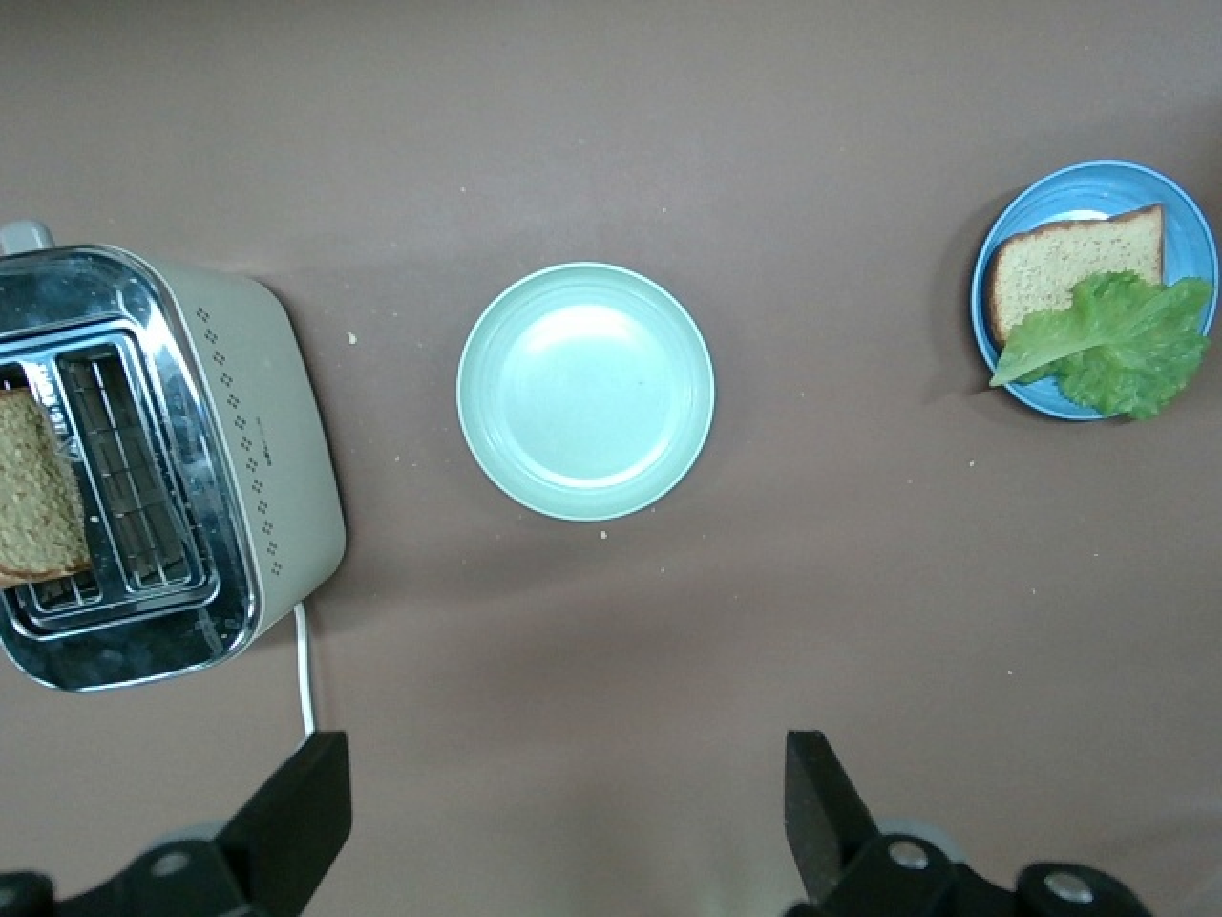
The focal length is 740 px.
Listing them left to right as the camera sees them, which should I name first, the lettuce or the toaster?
The toaster.
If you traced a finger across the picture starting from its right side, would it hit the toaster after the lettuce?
Yes.
